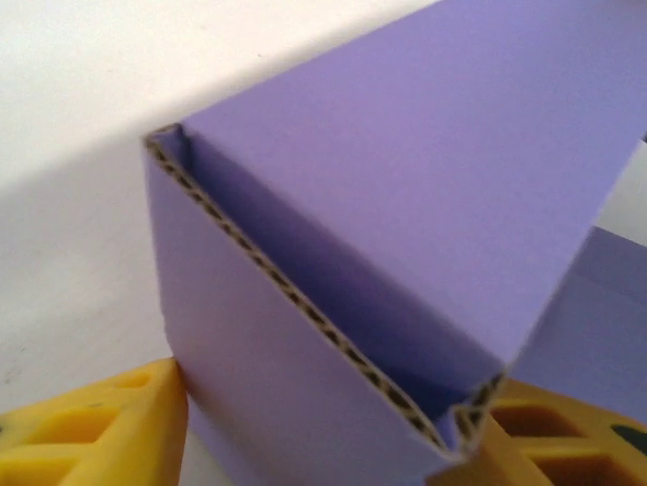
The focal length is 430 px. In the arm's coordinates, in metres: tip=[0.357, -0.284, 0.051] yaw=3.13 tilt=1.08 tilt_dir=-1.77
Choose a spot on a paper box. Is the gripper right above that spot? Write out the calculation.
Paper box: pixel (373, 219)
Going straight down, the gripper lands at: (301, 382)
Gap right in the picture ≈ -0.007 m (measured in the arm's xy plane; from this camera angle, the point appears right of the landing spot)
Gap up in the picture ≈ 0.008 m
Picture right, in the arm's axes = (cos(yaw), sin(yaw)) = (cos(3.13), sin(3.13)) = (-1.000, 0.012)
Picture up, in the arm's axes = (-sin(yaw), cos(yaw)) = (-0.012, -1.000)
Move = gap right × picture right + gap up × picture up = -0.007 × (-1.000, 0.012) + 0.008 × (-0.012, -1.000) = (0.007, -0.008) m
Target = tip + move = (0.357, -0.284) + (0.007, -0.008) = (0.364, -0.292) m
Length of the move = √(0.007² + (-0.008)²) = 0.011 m
Lined up (within 0.02 m)? 0.011 < 0.02, so yes
